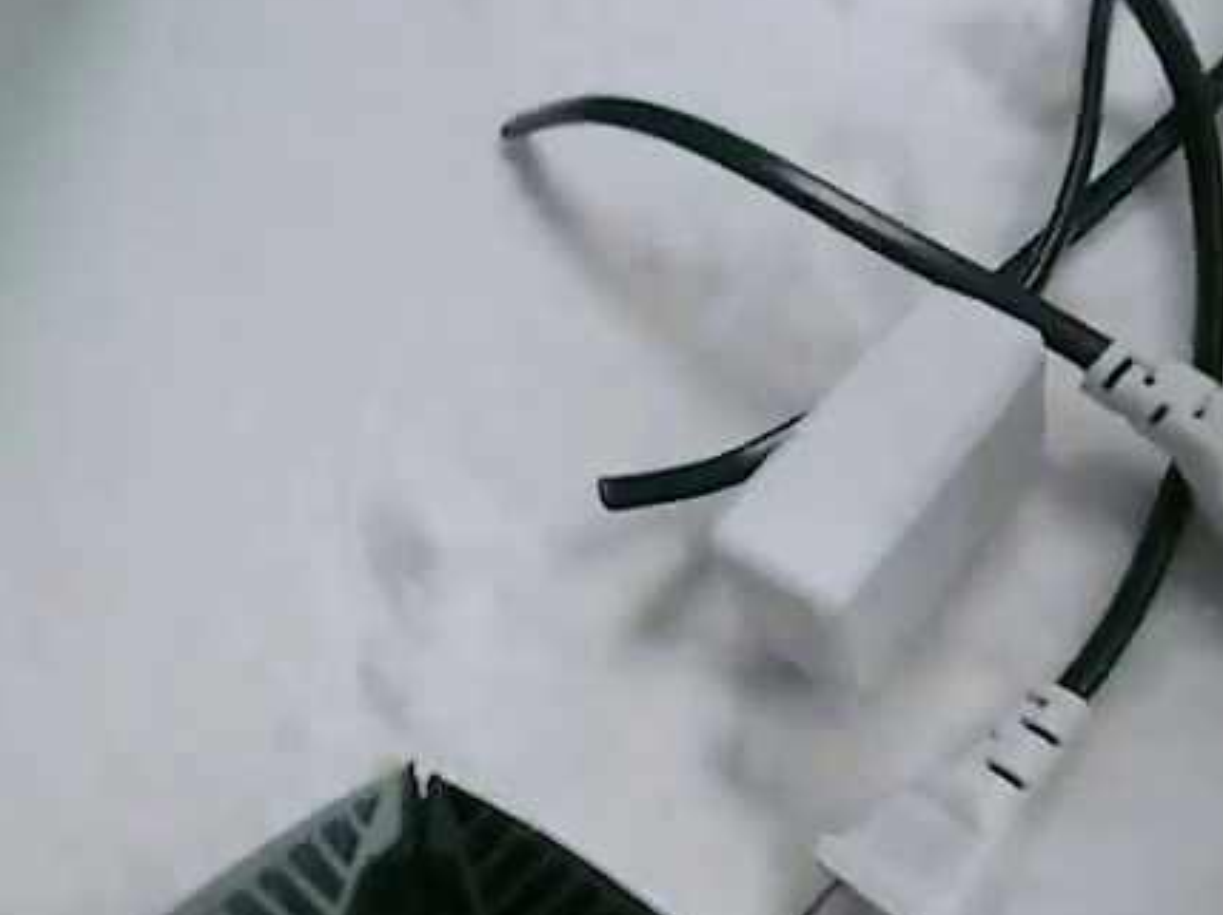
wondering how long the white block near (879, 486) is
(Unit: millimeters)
About 45 mm, I think.
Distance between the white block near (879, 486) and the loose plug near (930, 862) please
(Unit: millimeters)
Looks like 45 mm.
